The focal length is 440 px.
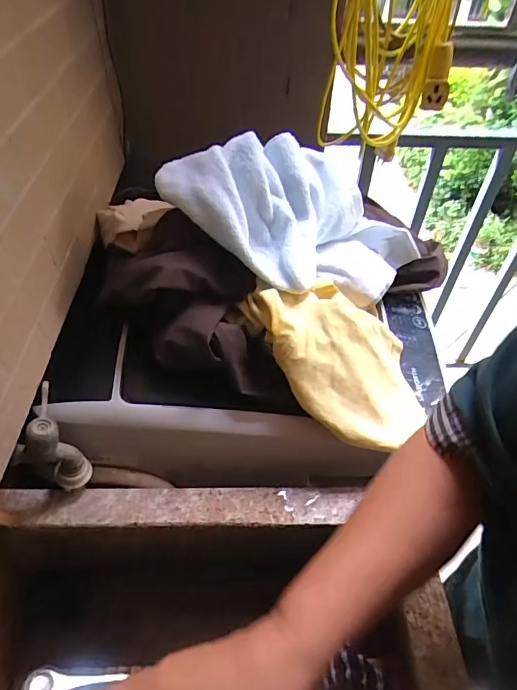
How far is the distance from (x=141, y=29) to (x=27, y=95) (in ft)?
0.508

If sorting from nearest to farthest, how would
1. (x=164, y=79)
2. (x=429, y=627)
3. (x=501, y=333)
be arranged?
1. (x=429, y=627)
2. (x=164, y=79)
3. (x=501, y=333)

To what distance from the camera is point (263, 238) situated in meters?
0.507

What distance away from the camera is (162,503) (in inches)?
19.13

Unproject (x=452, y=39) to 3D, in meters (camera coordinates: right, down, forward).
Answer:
(0.324, -0.509, 0.741)

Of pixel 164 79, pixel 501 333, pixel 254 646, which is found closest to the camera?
pixel 254 646

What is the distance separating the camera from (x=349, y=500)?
1.619 ft

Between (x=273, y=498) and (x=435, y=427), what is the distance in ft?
0.716

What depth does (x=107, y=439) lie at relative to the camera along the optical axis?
497 millimetres

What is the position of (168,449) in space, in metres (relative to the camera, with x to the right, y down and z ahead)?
(-0.103, 0.120, 0.507)

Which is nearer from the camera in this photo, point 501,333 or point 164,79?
point 164,79

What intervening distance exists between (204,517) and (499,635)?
0.282m

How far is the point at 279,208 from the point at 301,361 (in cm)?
18.2

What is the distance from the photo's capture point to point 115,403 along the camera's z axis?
19.22 inches

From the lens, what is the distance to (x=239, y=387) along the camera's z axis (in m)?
0.473

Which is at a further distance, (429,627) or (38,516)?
(38,516)

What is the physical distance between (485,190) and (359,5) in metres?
0.492

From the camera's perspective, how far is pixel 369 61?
76.6 centimetres

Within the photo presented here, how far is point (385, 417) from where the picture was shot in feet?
1.639

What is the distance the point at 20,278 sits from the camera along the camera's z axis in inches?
16.60

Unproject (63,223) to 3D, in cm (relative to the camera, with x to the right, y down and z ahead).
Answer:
(-22.5, -13.9, 50.9)

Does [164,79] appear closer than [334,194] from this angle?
No

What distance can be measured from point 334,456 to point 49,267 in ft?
1.263
